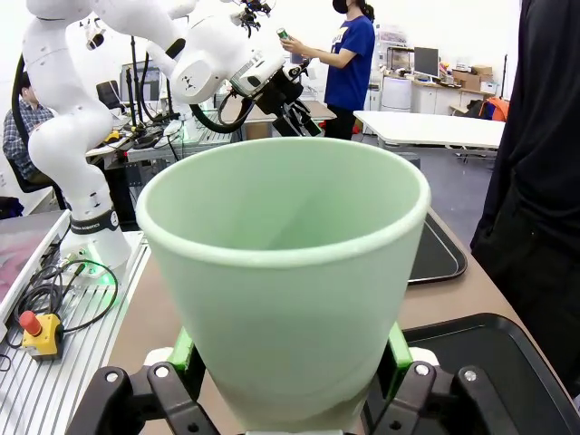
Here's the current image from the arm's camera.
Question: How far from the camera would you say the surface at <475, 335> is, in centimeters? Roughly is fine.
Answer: about 38 cm

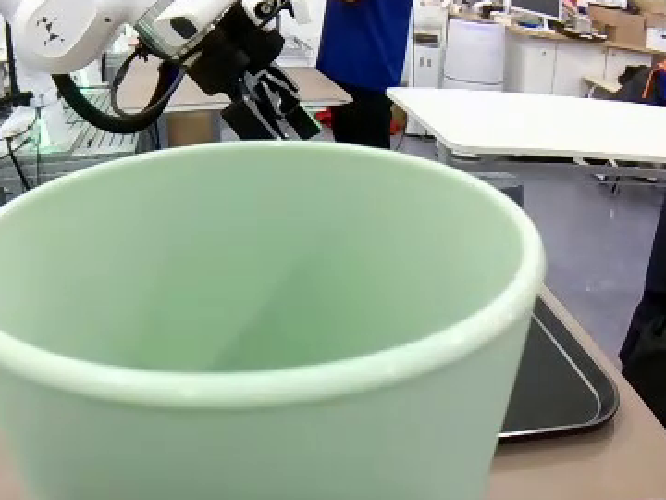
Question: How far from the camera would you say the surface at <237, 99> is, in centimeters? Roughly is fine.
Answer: about 60 cm

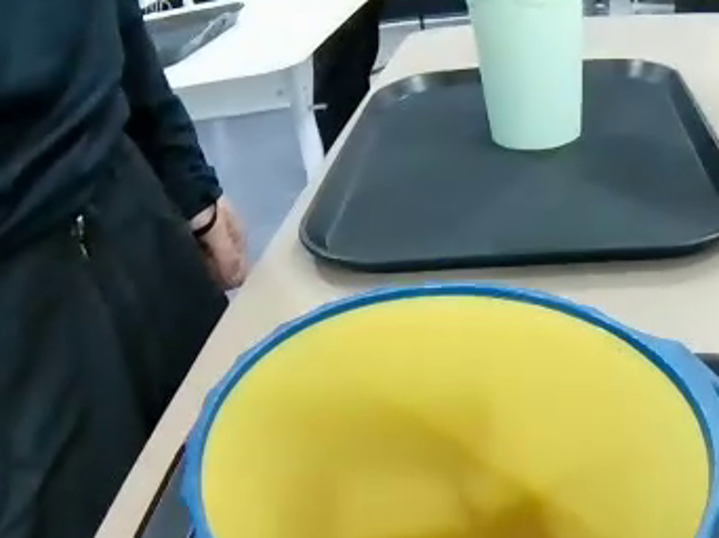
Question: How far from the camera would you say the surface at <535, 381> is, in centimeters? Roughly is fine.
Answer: about 13 cm

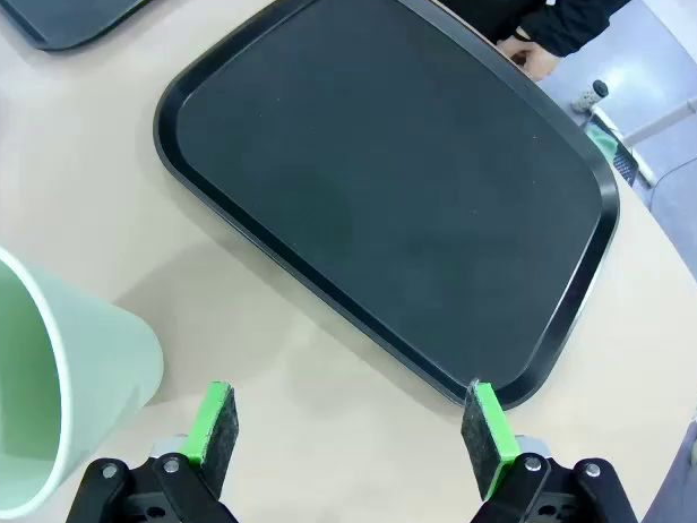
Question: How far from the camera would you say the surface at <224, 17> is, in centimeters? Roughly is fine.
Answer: about 29 cm

